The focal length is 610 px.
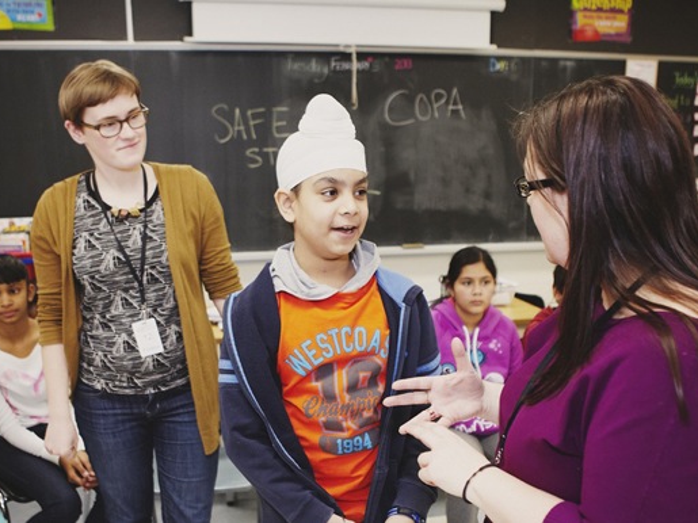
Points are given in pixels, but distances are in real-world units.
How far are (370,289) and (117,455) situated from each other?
0.84 m

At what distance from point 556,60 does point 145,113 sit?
10.1 ft

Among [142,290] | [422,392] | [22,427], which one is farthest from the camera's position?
[22,427]

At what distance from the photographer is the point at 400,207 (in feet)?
12.8

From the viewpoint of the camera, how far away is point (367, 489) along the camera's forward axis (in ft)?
4.47

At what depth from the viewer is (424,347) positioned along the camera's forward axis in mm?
1383

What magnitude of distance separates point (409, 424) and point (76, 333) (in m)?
0.98

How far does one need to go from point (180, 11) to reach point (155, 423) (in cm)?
256

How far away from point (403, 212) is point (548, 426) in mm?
3085

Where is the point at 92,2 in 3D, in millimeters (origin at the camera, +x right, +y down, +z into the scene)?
(-1404, -1422, 3299)

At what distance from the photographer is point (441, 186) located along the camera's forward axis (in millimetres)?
3922

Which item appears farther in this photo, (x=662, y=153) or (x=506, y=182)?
(x=506, y=182)

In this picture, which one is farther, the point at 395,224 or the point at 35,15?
the point at 395,224

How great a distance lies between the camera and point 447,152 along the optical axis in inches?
153

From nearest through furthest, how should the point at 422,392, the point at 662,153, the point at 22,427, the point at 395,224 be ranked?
the point at 662,153
the point at 422,392
the point at 22,427
the point at 395,224

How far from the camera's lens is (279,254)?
1397 millimetres

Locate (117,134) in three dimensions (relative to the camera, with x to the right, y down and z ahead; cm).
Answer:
(-60, -33, 156)

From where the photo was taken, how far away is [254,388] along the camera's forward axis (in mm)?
1272

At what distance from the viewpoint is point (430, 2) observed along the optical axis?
11.6 feet

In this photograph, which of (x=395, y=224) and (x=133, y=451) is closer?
(x=133, y=451)

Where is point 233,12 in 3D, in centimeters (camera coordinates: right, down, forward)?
(-64, -138, 336)

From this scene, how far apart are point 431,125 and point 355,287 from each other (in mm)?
2694

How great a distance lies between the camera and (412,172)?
152 inches
